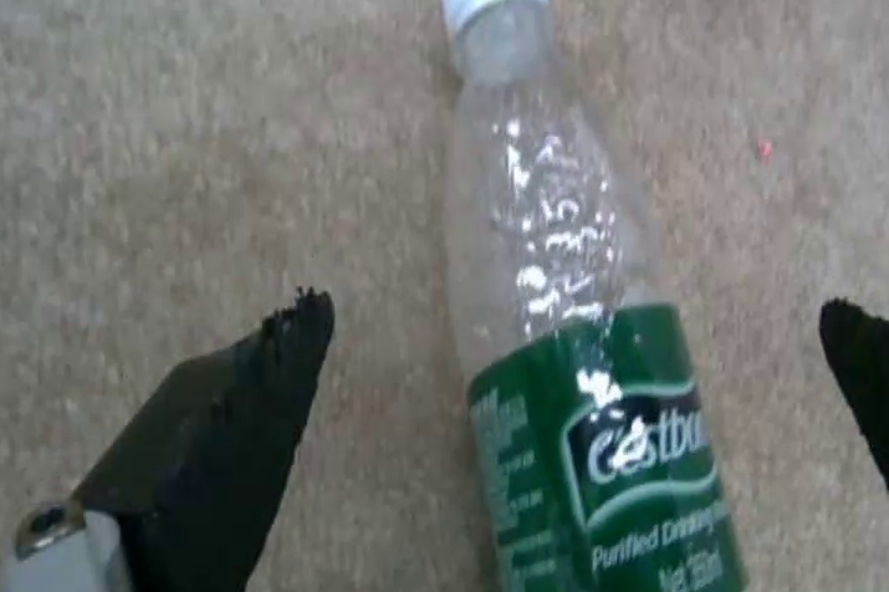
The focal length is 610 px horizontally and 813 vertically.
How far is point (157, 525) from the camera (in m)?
0.068
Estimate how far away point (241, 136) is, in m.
0.176
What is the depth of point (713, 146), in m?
0.252
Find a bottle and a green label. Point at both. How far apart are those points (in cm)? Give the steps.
Bottle: at (619, 566), depth ≈ 13.6 cm
Green label: at (599, 467), depth ≈ 14.0 cm
Difference across the image ≈ 1.7 cm
Depth difference = 14.0 - 13.6 = 0.4 cm
Distance = sqrt(difference across the image^2 + depth difference^2) = sqrt(1.7^2 + 0.4^2) = 1.7 cm
